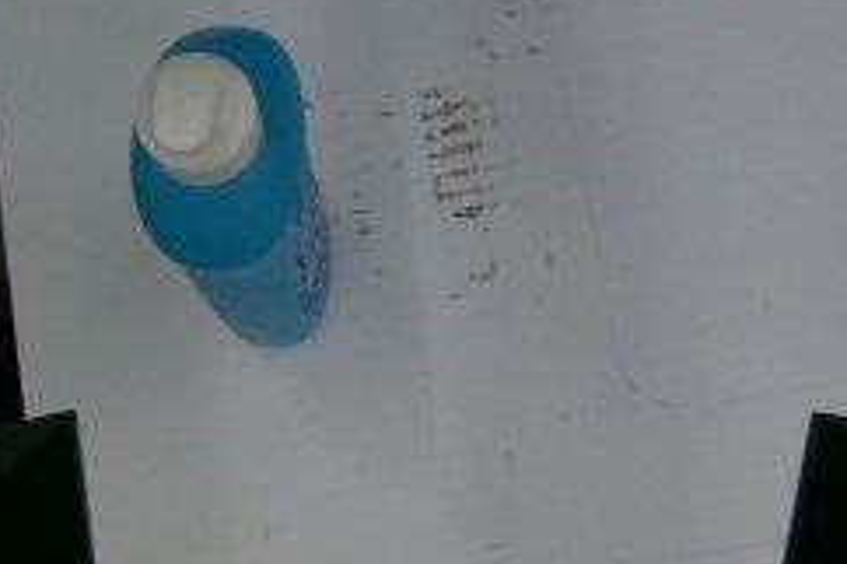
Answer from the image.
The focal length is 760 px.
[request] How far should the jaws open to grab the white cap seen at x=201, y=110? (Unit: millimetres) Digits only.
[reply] 31
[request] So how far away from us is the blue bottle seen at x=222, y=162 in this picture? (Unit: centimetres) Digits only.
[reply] 20
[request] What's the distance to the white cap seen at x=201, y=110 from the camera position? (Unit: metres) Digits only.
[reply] 0.19
